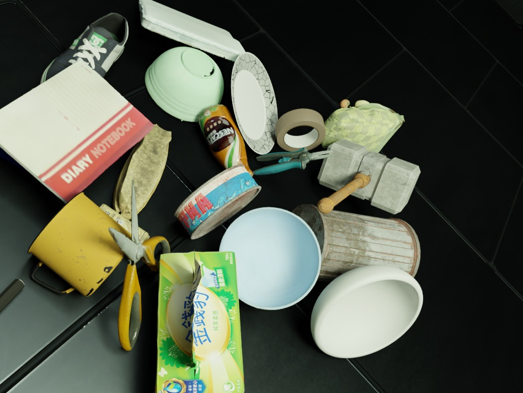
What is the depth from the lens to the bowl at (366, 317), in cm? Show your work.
Edge pixels: (311, 312), (420, 312)
Real size across the line of sight: about 16.7 cm
Size in pixels = 420 - 311 = 109 px
Focal length: about 510 px
Depth = focal length * real size / size in pixels = 510 * 16.7 / 109 = 78.1 cm
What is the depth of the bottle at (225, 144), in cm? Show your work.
Edge pixels: (219, 104), (252, 175)
Real size across the line of sight: about 13.7 cm
Size in pixels = sqrt((252 - 219)^2 + (175 - 104)^2) = 78 px
Depth = focal length * real size / size in pixels = 510 * 13.7 / 78 = 89.6 cm
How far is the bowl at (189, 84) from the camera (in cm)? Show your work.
Edge pixels: (163, 52), (206, 108)
Real size across the line of sight: about 12.8 cm
Size in pixels = sqrt((206 - 163)^2 + (108 - 52)^2) = 71 px
Depth = focal length * real size / size in pixels = 510 * 12.8 / 71 = 91.9 cm
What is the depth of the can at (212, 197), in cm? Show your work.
Edge pixels: (182, 225), (251, 175)
Real size across the line of sight: about 12.8 cm
Size in pixels = sqrt((251 - 182)^2 + (225 - 175)^2) = 85 px
Depth = focal length * real size / size in pixels = 510 * 12.8 / 85 = 76.8 cm
